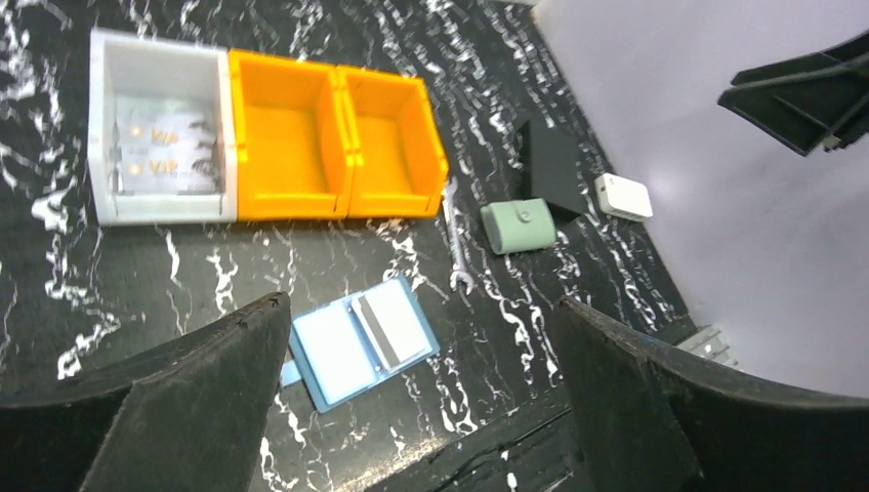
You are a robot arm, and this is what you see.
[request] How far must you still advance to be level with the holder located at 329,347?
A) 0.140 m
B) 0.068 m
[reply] A)
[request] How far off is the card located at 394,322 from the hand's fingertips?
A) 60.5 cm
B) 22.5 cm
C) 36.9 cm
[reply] C)
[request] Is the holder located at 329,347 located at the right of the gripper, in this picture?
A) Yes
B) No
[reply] B)
